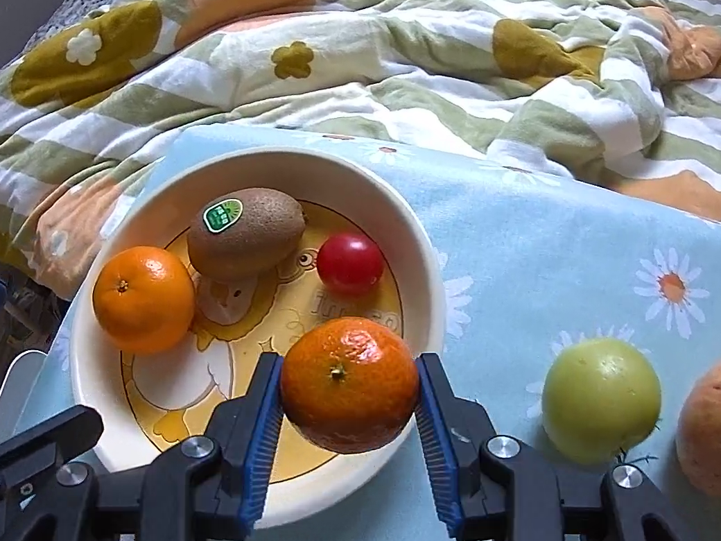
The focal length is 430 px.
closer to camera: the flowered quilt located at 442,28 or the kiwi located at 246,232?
kiwi
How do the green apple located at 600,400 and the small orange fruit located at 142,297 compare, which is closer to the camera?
green apple
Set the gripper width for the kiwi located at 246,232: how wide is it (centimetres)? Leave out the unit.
4.5
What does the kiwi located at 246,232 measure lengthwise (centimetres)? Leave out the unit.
6.4
